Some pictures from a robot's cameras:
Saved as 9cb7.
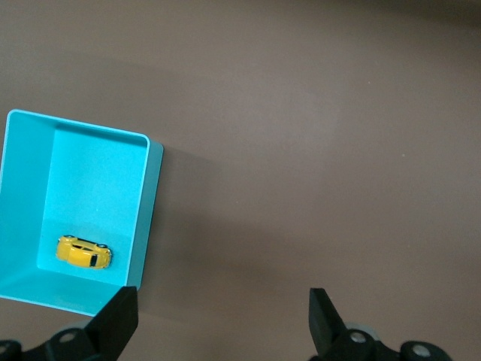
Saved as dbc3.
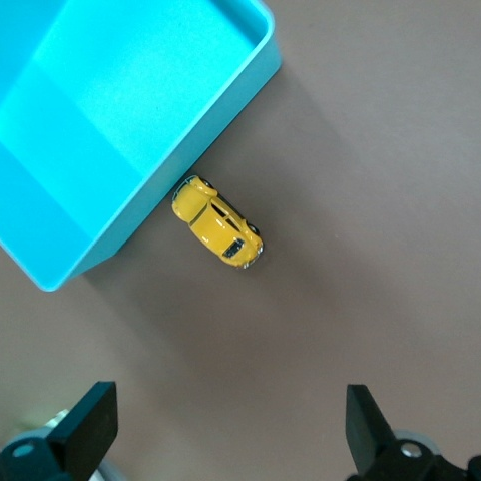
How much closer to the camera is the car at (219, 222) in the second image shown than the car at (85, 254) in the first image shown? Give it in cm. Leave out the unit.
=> 16.2
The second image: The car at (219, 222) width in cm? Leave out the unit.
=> 4.9
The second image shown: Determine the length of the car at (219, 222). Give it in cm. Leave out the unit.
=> 11.0
